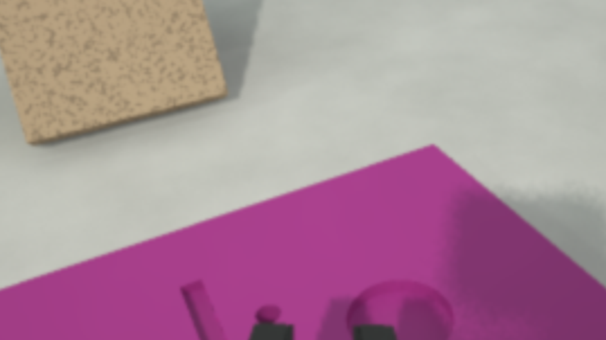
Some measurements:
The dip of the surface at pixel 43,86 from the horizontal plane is 57°.
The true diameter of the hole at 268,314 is 0.6 centimetres.
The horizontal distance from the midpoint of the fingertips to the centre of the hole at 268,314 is 4.3 centimetres.
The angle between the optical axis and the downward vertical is 57°.
